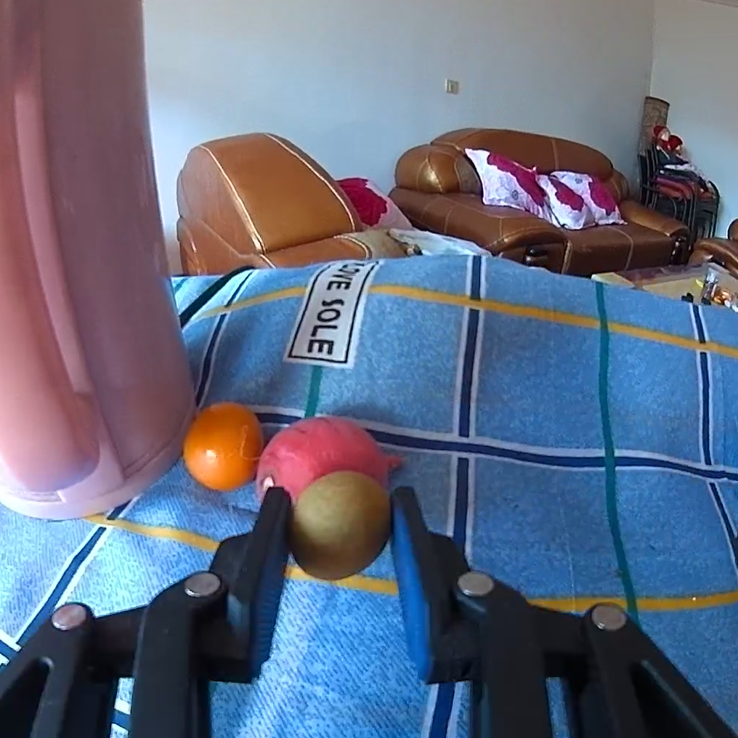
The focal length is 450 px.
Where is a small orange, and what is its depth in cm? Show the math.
Position in the image: (225, 438)
Opposite edges: (210, 488), (235, 403)
Span in pixels = √((235 - 210)² + (488 - 403)²) = 89 px
Actual span ≈ 3.9 cm
Depth = focal length × actual span / span in pixels = 450 × 3.9 / 89 = 19.7 cm
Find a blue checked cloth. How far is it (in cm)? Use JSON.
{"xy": [588, 435], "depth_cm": 20.5}
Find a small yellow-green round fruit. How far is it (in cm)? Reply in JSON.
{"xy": [338, 533], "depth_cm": 10.5}
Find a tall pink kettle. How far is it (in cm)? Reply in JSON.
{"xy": [39, 405], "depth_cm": 8.8}
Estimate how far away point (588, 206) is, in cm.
219.8
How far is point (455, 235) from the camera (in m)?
1.96
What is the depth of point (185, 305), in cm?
31.5
